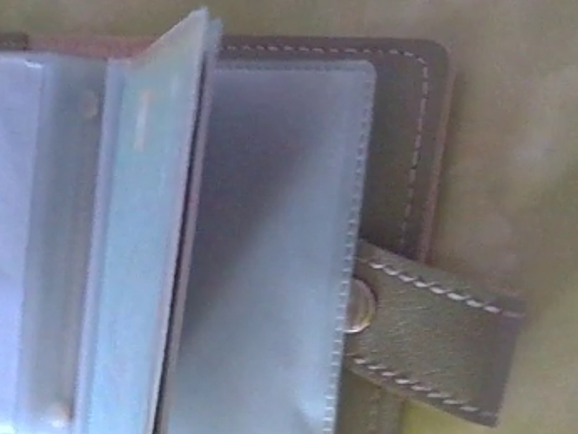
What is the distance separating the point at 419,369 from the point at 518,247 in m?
0.027

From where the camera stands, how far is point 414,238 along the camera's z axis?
11.9 cm

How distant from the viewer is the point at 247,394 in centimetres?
10.1

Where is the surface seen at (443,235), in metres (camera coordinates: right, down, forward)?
(0.027, 0.003, 0.117)

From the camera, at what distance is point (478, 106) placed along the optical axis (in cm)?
11.5

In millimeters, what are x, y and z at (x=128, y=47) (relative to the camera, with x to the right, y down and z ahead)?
(-36, -38, 145)

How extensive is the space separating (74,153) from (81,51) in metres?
0.026

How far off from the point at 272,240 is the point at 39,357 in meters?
0.077

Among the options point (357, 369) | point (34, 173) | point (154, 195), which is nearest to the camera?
point (154, 195)

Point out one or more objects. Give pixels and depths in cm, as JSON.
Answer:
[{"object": "flat grey stitched-leather card holder", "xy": [418, 148], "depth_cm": 11.9}]

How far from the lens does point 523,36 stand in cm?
11.2

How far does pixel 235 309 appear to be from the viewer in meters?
0.101

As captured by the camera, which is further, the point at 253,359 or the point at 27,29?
the point at 27,29

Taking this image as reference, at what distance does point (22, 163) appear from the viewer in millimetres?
147

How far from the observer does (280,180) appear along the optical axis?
0.326ft

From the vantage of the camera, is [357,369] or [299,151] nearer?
[299,151]

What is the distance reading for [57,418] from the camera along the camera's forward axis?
143 millimetres

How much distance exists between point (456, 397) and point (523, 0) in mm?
68
